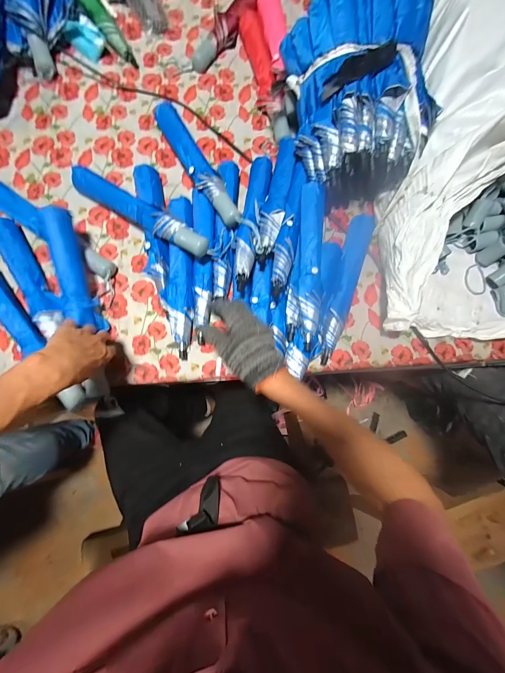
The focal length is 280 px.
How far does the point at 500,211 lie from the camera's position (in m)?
0.65

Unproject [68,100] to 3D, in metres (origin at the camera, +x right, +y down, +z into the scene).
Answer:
(-0.448, -0.574, 0.676)

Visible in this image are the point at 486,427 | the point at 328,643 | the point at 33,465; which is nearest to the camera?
the point at 328,643

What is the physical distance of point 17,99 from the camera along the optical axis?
669mm

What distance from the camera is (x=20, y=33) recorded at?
0.64 m

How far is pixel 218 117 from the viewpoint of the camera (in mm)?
683

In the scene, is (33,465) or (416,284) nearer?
(416,284)

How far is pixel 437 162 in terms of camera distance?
524 mm

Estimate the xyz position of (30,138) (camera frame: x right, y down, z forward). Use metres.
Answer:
(-0.519, -0.462, 0.648)

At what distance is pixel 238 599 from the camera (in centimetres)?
26.5

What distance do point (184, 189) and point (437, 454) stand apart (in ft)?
5.22

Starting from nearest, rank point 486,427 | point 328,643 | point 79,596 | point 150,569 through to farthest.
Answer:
point 328,643 < point 79,596 < point 150,569 < point 486,427

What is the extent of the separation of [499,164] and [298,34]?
46.6 cm

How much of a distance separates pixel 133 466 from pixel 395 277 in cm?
64.6

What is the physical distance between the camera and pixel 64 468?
1179 mm

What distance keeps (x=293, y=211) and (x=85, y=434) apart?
1120 millimetres

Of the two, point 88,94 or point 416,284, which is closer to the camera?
point 416,284

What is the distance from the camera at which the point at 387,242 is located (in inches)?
23.26

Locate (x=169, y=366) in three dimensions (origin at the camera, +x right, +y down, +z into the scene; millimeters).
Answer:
(-170, 62, 565)

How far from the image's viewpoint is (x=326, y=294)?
0.59m

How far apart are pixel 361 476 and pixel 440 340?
1.377 ft

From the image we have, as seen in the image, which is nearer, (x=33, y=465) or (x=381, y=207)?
(x=381, y=207)

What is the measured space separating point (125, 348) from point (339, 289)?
1.495 ft
